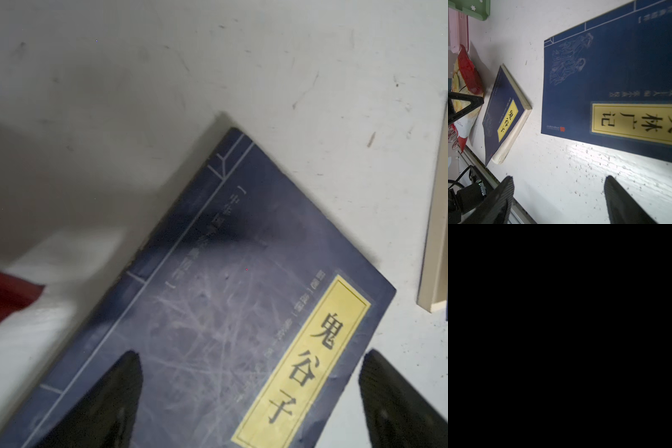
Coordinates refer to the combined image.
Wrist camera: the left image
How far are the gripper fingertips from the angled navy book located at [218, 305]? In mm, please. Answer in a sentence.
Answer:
The gap is 36 mm.
